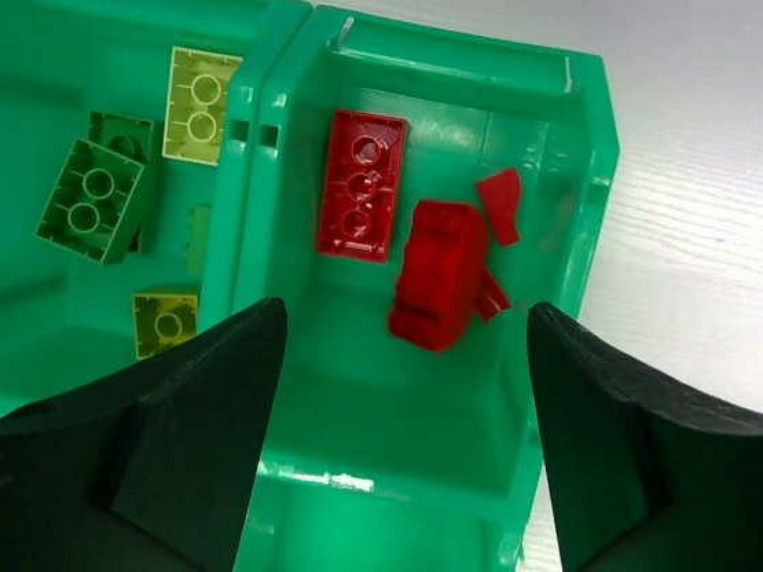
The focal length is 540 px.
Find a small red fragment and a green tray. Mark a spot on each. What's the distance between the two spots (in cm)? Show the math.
Small red fragment: at (501, 205), depth ≈ 25.1 cm
Green tray: at (579, 187), depth ≈ 18.1 cm
Gap across the image ≈ 1.6 cm
Depth gap = 25.1 - 18.1 = 7.0 cm
Total distance = √(gap across the image² + depth gap²) = √(1.6² + 7.0²) = 7.2 cm
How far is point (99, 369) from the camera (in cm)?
23.9
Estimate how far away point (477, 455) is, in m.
0.22
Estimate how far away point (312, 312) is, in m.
0.26
